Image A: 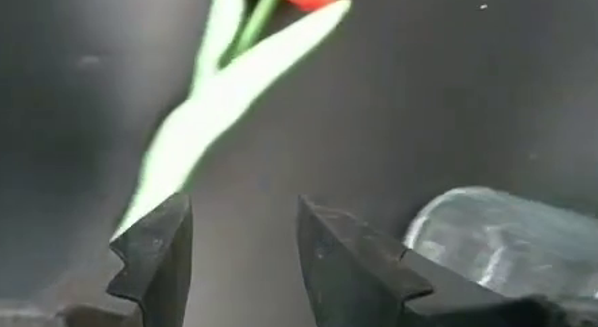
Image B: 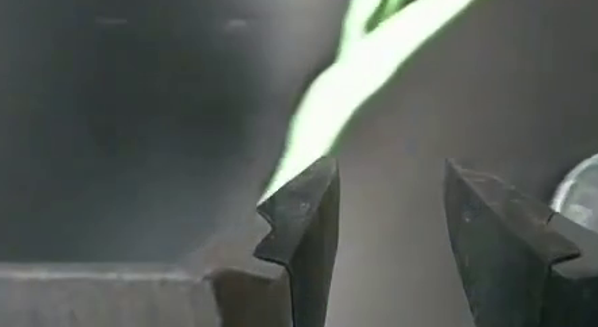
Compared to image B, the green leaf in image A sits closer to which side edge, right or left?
Left

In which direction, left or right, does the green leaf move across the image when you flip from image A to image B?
Right

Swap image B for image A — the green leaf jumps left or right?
Left

